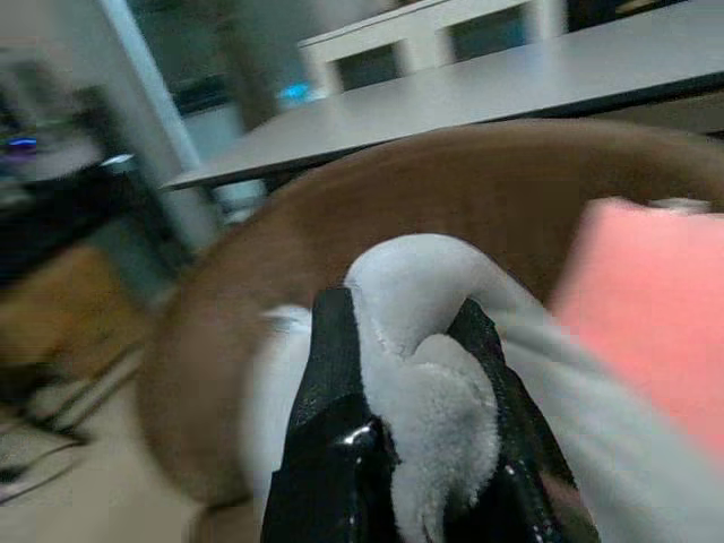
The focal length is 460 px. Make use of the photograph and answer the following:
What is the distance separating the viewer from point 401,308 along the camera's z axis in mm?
69

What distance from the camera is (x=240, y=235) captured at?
0.71m

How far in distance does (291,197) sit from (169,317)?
0.855ft

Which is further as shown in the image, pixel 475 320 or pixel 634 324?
pixel 634 324

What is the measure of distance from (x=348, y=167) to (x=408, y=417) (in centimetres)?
70.5

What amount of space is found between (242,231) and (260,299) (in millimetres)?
120

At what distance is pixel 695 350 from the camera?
34.8 cm

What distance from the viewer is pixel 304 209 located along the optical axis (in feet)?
2.36

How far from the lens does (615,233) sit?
45.4 centimetres

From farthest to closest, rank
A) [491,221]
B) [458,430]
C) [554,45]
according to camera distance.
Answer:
[554,45], [491,221], [458,430]

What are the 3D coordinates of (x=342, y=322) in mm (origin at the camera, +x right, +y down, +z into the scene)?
(-3, 8, 69)

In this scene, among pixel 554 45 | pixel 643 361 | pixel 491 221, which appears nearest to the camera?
pixel 643 361

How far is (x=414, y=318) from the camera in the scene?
0.07 meters

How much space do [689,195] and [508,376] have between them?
1.778ft

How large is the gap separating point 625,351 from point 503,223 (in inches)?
10.32

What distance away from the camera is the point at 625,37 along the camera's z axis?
2.966ft

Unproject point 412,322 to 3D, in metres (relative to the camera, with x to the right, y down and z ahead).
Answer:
(0.007, 0.008, 0.068)

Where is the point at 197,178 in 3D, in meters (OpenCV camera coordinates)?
(-0.352, -0.192, 0.973)

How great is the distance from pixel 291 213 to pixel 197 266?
0.537 feet

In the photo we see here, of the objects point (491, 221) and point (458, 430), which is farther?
point (491, 221)

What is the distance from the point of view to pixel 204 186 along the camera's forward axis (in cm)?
98.6

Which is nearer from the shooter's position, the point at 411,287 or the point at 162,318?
the point at 411,287

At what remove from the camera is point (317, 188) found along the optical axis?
0.73 meters
